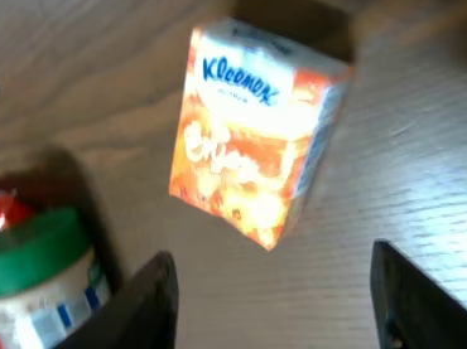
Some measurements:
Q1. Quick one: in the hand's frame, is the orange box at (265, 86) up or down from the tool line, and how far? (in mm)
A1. up 31

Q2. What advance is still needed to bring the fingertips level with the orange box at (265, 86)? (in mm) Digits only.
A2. 49

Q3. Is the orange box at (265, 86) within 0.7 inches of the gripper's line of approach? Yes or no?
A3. no

